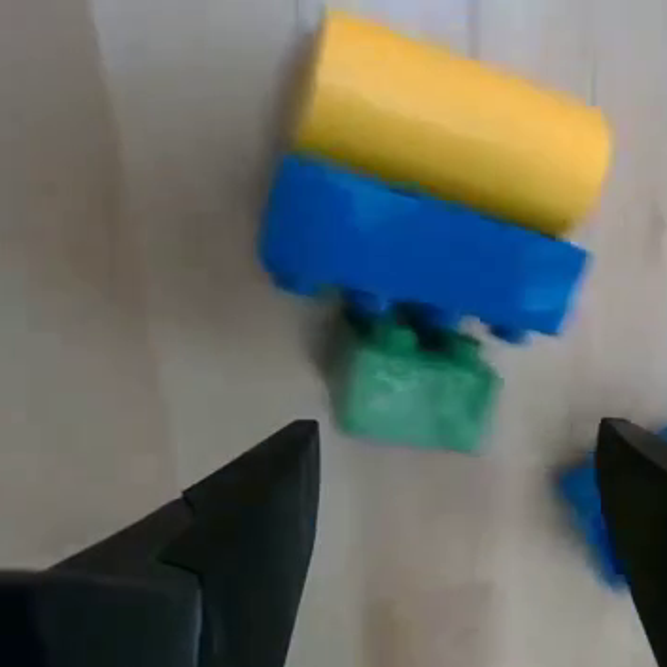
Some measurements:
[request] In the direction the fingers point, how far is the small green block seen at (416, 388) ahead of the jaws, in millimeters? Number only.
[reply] 41
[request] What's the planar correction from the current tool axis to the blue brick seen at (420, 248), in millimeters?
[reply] left by 6, up by 31
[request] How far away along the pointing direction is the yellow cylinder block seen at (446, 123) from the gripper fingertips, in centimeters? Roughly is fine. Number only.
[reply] 3
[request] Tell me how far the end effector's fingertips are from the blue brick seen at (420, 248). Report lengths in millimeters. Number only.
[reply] 40
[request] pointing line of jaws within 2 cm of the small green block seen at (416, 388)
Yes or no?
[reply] yes
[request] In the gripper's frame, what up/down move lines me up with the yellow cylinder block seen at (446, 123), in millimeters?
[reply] up by 54
